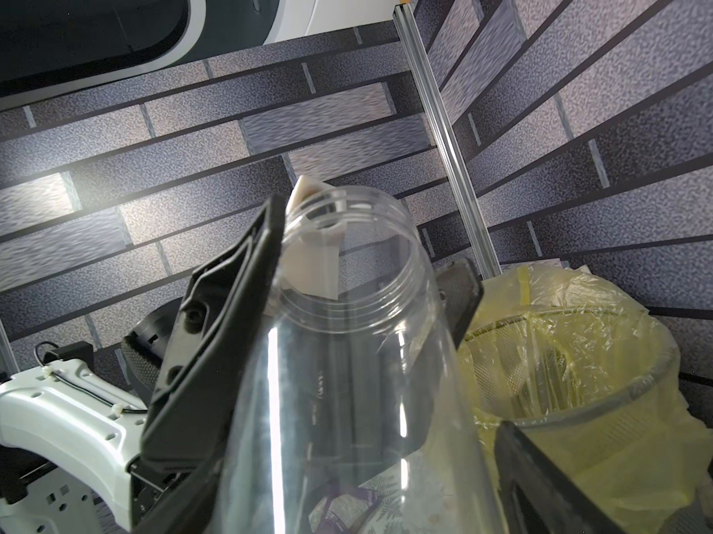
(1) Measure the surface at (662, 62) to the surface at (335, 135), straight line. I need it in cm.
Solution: roughly 56.1 centimetres
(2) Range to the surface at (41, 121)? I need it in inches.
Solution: roughly 24.4 inches
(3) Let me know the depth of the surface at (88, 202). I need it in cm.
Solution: roughly 62.7 centimetres
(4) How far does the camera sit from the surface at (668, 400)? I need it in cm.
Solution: roughly 20.8 centimetres
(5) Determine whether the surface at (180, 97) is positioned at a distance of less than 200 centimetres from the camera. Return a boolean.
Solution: true
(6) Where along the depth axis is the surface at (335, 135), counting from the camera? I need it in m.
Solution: roughly 0.714 metres
